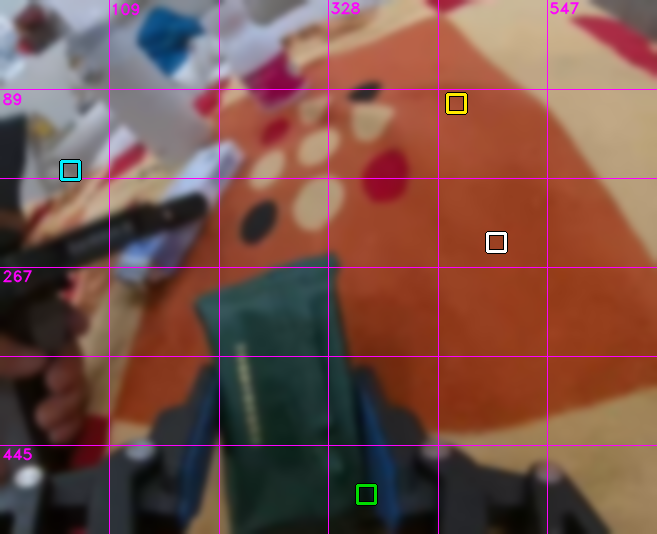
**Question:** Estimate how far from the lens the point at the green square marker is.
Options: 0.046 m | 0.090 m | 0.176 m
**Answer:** 0.090 m

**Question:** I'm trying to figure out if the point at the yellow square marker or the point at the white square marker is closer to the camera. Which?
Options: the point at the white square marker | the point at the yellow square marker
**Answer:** the point at the white square marker

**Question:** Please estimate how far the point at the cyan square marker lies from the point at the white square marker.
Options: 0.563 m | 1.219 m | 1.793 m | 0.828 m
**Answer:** 1.793 m

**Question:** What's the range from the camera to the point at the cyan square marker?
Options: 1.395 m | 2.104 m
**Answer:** 1.395 m

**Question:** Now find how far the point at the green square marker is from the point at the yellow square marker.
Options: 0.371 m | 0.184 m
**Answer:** 0.184 m

